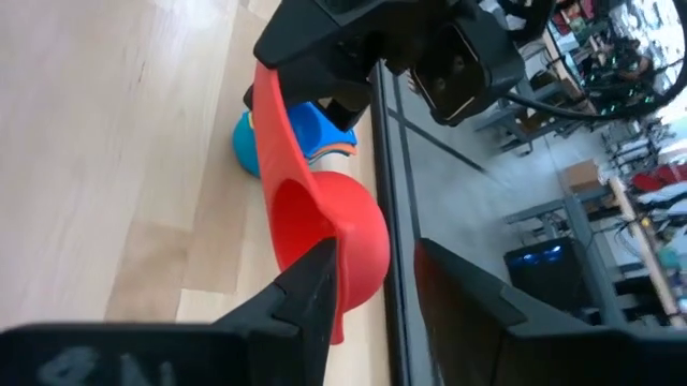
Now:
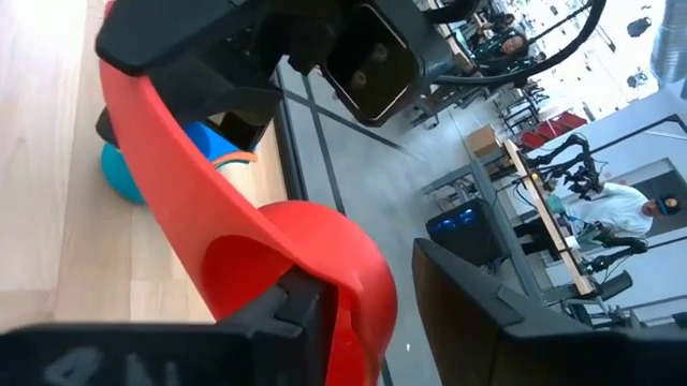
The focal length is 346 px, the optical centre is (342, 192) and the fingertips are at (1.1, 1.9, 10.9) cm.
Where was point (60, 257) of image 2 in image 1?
[196, 209]
